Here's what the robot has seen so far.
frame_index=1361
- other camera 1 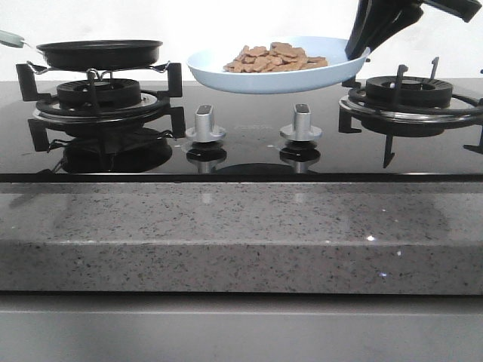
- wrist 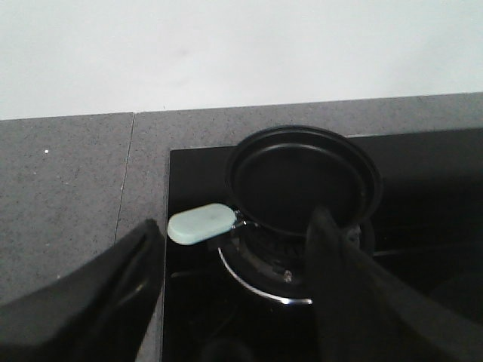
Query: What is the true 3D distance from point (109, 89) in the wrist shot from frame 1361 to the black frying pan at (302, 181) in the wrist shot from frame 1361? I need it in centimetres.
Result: around 35.0 cm
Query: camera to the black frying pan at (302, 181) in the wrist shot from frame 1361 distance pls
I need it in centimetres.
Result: around 42.1 cm
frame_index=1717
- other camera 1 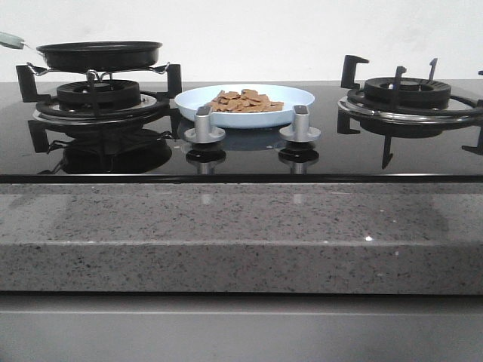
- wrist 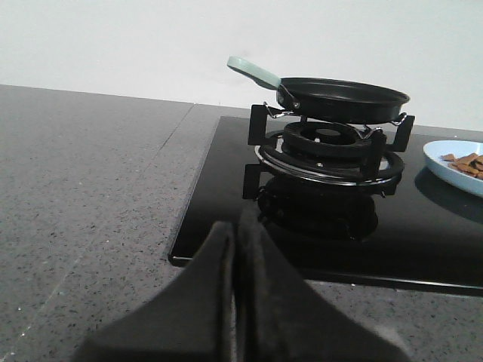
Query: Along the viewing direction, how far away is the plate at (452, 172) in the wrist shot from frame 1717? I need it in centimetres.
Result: around 40.5 cm
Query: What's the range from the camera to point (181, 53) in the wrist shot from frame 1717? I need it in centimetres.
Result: around 69.9 cm
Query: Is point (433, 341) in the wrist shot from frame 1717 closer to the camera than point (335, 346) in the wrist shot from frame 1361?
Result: no
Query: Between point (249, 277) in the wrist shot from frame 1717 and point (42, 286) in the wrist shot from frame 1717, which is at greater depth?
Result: point (42, 286) in the wrist shot from frame 1717
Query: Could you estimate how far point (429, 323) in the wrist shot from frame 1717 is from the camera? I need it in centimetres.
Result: around 22.7 cm
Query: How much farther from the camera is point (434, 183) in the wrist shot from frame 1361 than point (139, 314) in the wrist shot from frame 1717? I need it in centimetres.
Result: 44.0 cm
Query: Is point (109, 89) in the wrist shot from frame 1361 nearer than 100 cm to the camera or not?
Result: yes
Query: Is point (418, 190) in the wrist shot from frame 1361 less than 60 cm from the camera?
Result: yes
